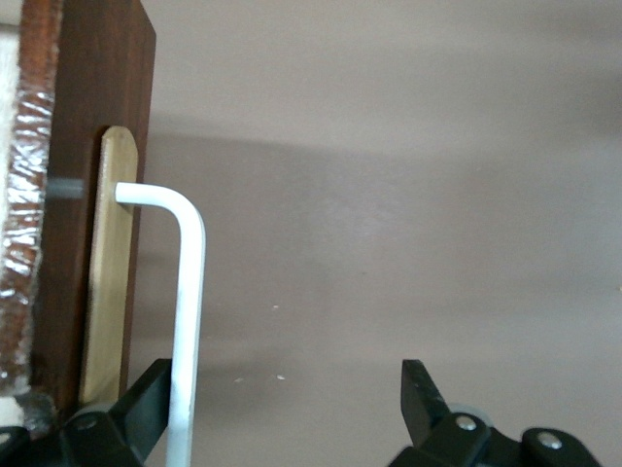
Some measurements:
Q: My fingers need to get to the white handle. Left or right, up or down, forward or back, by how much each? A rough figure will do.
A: Left 0.06 m, up 0.08 m, back 0.02 m.
